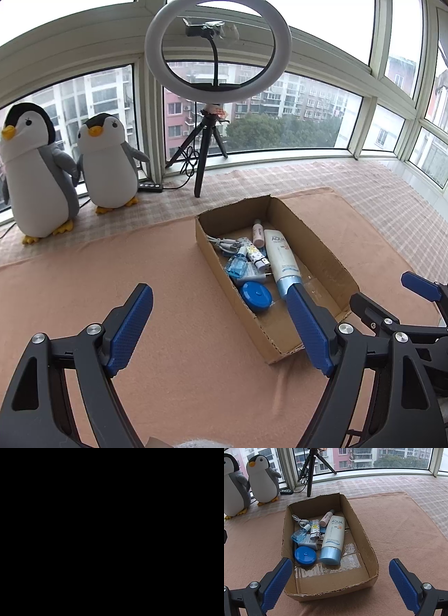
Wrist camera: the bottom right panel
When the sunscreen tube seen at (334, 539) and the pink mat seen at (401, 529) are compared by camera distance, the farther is the pink mat.
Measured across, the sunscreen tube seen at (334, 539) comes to 4.5 cm.
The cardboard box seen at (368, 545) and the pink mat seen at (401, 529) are 15.6 cm apart.
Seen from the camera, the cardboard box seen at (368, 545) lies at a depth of 23.4 cm.
